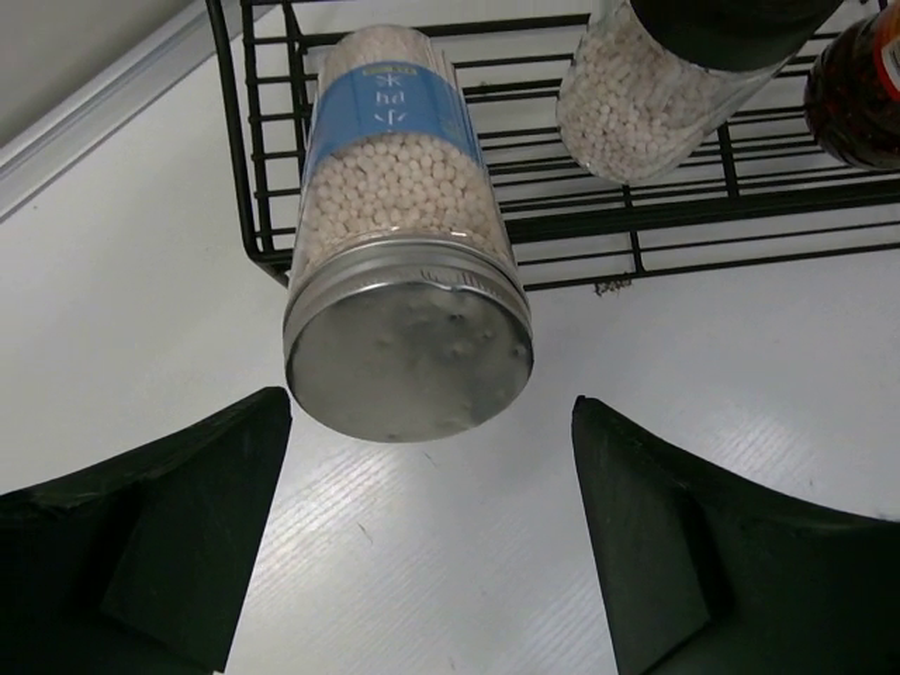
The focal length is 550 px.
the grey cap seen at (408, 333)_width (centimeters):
5.4
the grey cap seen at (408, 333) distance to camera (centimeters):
11.8
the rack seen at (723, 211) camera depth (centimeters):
22.7
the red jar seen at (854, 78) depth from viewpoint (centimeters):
22.4
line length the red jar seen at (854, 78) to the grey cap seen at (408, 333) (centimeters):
23.0
